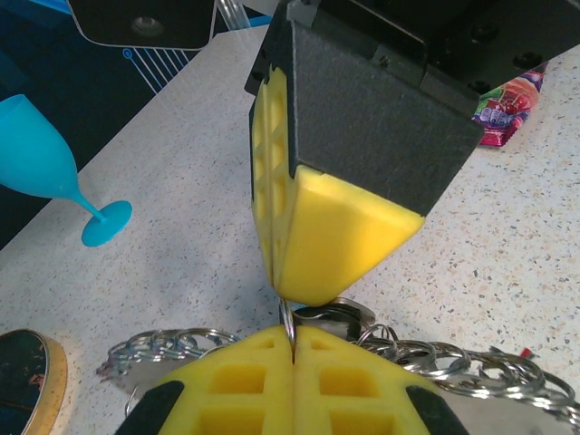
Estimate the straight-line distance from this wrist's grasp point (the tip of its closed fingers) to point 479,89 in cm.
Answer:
9.2

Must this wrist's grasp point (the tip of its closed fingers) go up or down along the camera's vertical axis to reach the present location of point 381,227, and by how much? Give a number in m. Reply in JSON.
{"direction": "up", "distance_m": 0.032}

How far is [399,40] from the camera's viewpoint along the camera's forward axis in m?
0.096

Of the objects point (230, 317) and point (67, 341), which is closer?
point (230, 317)

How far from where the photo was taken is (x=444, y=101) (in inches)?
3.76

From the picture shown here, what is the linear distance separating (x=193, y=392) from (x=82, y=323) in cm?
36.1

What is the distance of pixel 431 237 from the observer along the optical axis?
27.8cm

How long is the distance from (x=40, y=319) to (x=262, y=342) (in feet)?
1.351

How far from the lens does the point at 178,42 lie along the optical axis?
119 millimetres

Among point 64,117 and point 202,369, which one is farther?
point 64,117

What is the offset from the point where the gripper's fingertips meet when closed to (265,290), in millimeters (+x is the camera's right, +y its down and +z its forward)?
(-23, 29, 209)

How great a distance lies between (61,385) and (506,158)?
0.436 m

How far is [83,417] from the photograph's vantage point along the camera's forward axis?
0.940 feet

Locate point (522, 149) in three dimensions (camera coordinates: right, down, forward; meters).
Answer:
(0.200, -0.057, 0.300)

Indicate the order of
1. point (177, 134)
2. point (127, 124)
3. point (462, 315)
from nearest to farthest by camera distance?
point (462, 315)
point (177, 134)
point (127, 124)

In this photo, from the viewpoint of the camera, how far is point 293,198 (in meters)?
0.081

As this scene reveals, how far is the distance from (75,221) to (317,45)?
511mm

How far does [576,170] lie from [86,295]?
47.3 centimetres

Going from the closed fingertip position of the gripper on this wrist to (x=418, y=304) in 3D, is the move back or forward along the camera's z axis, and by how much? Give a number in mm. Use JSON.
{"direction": "forward", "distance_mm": 155}

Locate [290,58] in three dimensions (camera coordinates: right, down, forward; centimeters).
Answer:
(0.0, -3.7, 8.2)

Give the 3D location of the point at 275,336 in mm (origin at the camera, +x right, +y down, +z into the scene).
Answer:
(-3, 28, 83)

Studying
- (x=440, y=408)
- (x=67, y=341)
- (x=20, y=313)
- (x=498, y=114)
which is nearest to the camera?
(x=440, y=408)

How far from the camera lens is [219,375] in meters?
0.070

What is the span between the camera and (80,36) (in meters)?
0.563

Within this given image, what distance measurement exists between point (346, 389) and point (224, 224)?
1.035 ft

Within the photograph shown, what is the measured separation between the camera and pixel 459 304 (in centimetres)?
23.8

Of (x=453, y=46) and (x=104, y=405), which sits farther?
(x=104, y=405)
